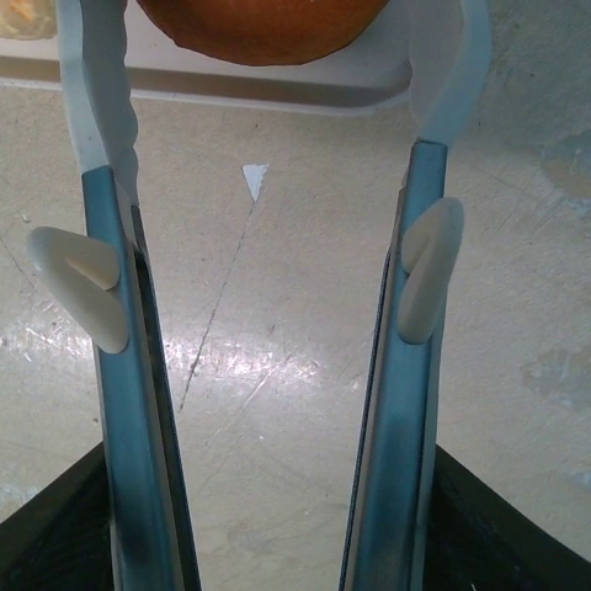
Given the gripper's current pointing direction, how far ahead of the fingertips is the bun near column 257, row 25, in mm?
Close to 59 millimeters.
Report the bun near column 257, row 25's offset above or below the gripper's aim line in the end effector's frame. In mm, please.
Estimate: 77 millimeters up.
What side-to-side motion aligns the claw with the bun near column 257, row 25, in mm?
Probably 2 millimeters left.
